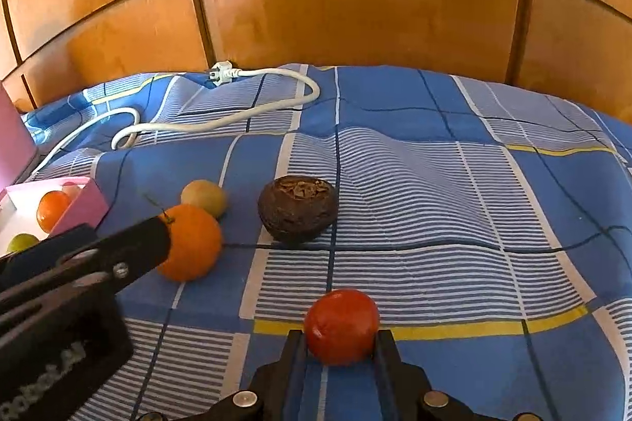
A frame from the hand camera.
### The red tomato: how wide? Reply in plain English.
28 millimeters wide.

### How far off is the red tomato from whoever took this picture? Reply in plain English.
It's roughly 112 millimeters from the lens.

